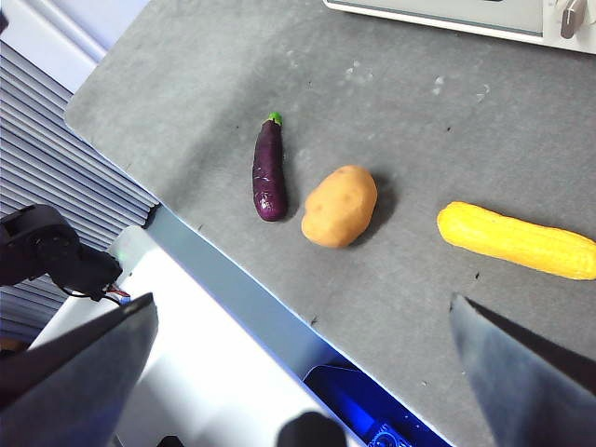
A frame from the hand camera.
Going 11 centimetres along the direction the fingers point: short of the potato near column 341, row 205 still?
Yes.
What move do the gripper fingers need, in their own frame, to reach the oven near column 465, row 14?
The move is 16.5 centimetres to the right, 11.5 centimetres up and 36.6 centimetres forward.
am i left of the potato near column 341, row 205
Yes.
